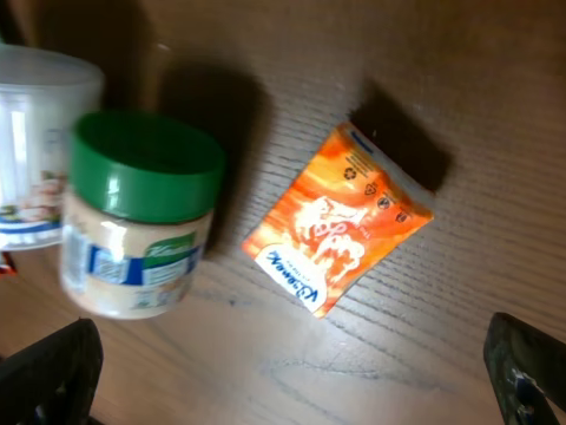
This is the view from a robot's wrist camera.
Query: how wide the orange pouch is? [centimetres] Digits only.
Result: 4.6
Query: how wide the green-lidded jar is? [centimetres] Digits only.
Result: 6.1
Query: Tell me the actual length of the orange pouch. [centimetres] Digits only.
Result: 7.2
